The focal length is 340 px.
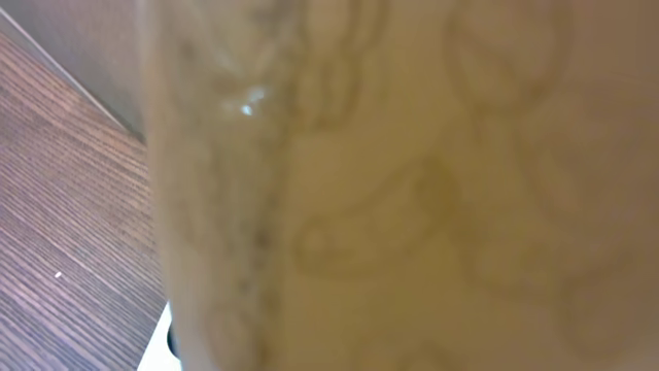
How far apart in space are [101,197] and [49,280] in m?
0.08

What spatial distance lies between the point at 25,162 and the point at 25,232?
0.237 ft

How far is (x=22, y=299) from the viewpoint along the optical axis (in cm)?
24.5

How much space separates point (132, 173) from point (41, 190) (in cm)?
7.2

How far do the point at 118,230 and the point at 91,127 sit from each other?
125mm

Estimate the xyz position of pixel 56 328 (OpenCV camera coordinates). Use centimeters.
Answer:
(-19.9, 10.6, 24.3)

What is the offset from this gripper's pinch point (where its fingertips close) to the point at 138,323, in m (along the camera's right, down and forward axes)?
(-0.150, 0.077, 0.170)

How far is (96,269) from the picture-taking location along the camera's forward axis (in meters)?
0.27

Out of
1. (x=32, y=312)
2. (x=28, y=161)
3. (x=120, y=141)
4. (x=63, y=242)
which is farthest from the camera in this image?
(x=120, y=141)

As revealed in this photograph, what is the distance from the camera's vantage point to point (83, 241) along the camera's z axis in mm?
282

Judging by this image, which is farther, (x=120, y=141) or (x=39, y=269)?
(x=120, y=141)

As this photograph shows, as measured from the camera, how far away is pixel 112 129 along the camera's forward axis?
0.35 m

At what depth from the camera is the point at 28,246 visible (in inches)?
10.41

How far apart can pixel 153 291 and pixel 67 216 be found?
3.97 inches

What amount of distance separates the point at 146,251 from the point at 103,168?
0.10 meters

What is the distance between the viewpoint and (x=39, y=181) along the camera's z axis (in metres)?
0.29

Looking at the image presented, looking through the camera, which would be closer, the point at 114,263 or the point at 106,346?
the point at 106,346

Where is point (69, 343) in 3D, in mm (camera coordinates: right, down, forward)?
(-187, 117, 241)

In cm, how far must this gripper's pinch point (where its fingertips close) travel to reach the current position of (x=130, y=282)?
25.2

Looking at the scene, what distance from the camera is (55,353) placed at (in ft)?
0.77

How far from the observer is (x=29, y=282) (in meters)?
0.25

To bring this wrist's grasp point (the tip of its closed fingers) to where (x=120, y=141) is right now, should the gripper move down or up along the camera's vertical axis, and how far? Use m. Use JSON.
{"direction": "up", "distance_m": 0.079}

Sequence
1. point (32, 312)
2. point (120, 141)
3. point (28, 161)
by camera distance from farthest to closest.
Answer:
point (120, 141) > point (28, 161) > point (32, 312)

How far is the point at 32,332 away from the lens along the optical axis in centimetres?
23.7

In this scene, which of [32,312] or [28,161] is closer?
[32,312]

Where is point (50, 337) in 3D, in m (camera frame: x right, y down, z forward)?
(-0.199, 0.111, 0.240)
